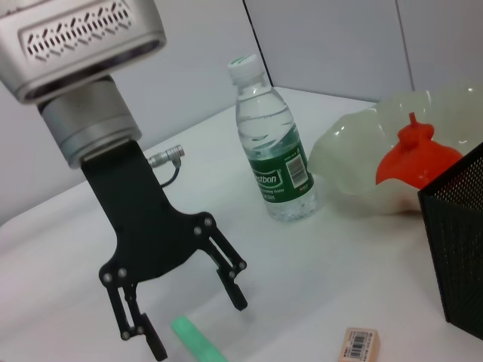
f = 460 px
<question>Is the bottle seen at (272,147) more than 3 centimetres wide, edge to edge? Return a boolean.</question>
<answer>True</answer>
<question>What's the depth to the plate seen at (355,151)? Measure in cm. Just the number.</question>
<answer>53</answer>
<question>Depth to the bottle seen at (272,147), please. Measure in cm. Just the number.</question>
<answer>45</answer>
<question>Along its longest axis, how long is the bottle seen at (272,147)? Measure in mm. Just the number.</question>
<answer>177</answer>
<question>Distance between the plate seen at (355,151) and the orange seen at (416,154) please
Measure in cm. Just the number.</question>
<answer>12</answer>
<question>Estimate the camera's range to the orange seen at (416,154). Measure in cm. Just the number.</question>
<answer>41</answer>
